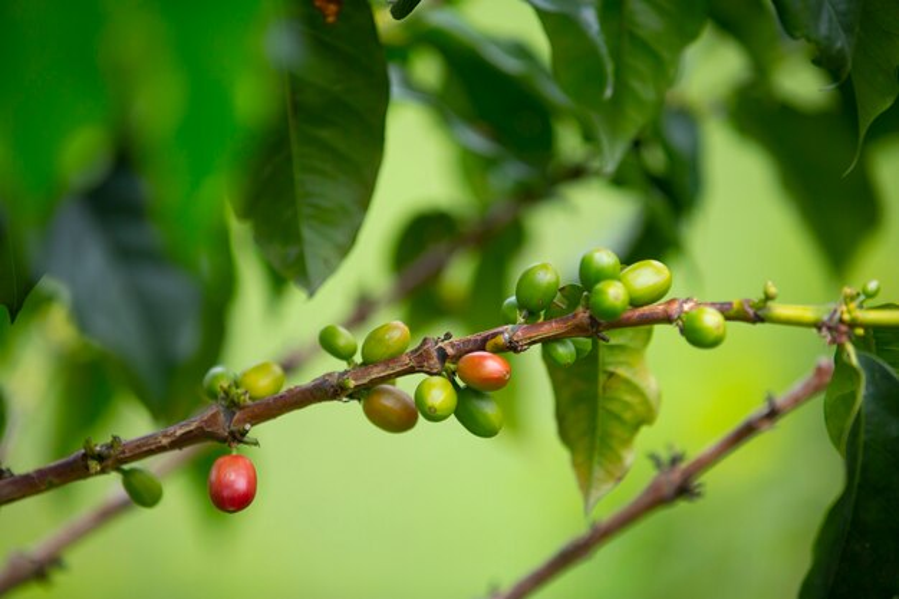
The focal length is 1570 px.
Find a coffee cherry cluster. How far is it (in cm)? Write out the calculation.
Position in the image: (430, 389)
Edge pixels: (319, 344), (501, 412)
Apparent size = sqrt((501 - 319)^2 + (412 - 344)^2) = 194 px
Actual size: about 4.9 cm
Depth = focal length * actual size / apparent size = 1570 * 4.9 / 194 = 39.7 cm
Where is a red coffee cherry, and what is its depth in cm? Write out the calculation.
Position in the image: (231, 483)
Edge pixels: (229, 513), (236, 454)
Apparent size = sqrt((236 - 229)^2 + (513 - 454)^2) = 59 px
Actual size: about 1.5 cm
Depth = focal length * actual size / apparent size = 1570 * 1.5 / 59 = 39.9 cm
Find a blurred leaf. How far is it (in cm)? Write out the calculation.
Position in the image: (125, 283)
Edge pixels: (88, 194), (165, 412)
Apparent size = sqrt((165 - 88)^2 + (412 - 194)^2) = 231 px
Actual size: about 8.6 cm
Depth = focal length * actual size / apparent size = 1570 * 8.6 / 231 = 58.5 cm
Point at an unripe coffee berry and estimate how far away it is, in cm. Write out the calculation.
Position in the image: (483, 371)
Edge pixels: (457, 367), (510, 375)
Apparent size = sqrt((510 - 457)^2 + (375 - 367)^2) = 54 px
Actual size: about 1.3 cm
Depth = focal length * actual size / apparent size = 1570 * 1.3 / 54 = 37.8 cm
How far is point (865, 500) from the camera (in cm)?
41.4
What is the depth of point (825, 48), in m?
0.415
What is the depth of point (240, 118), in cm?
28.8
